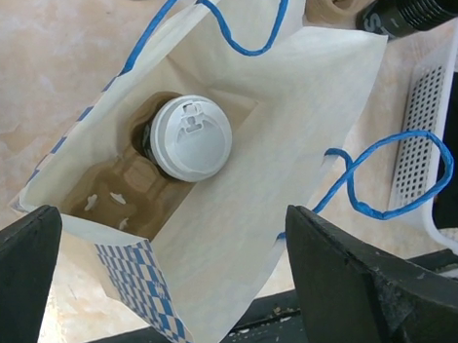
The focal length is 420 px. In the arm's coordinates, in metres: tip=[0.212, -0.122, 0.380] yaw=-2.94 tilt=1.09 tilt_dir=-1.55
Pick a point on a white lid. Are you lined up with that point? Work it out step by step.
White lid: pixel (191, 133)
Spot straight below the gripper: (68, 236)
Gap right in the picture ≈ 0.107 m
Gap up in the picture ≈ 0.103 m
Picture right, in the arm's axes = (cos(yaw), sin(yaw)) = (cos(-2.94), sin(-2.94)) = (-0.980, -0.200)
Picture up, in the arm's axes = (-sin(yaw), cos(yaw)) = (0.200, -0.980)
Move = gap right · picture right + gap up · picture up = 0.107 · (-0.980, -0.200) + 0.103 · (0.200, -0.980) = (-0.084, -0.122) m
New position = tip + move = (0.212, -0.122) + (-0.084, -0.122) = (0.128, -0.244) m
Length of the move = √((-0.084)² + (-0.122)²) = 0.148 m
Lined up (within 0.02 m)? 0.148 ≥ 0.02, so no
